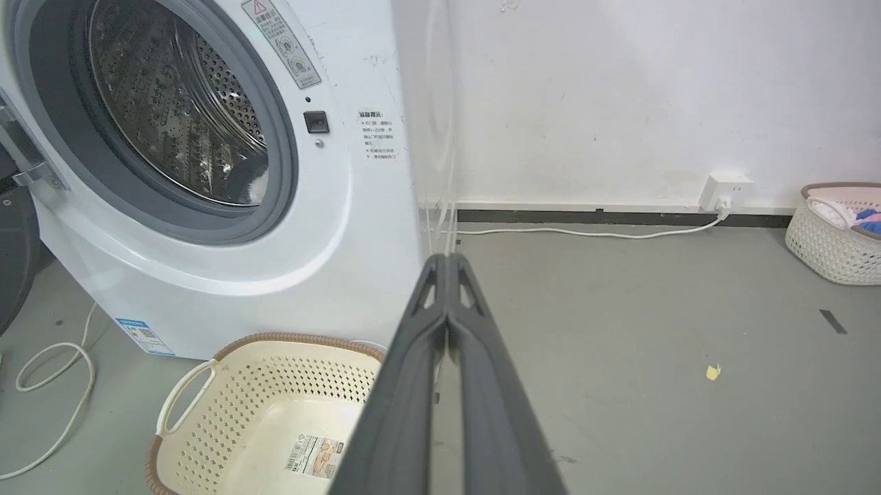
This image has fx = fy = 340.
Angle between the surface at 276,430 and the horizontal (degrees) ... 3
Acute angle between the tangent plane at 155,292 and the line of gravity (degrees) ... 1
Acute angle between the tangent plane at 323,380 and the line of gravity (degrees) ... 11
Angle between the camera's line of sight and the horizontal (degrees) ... 40
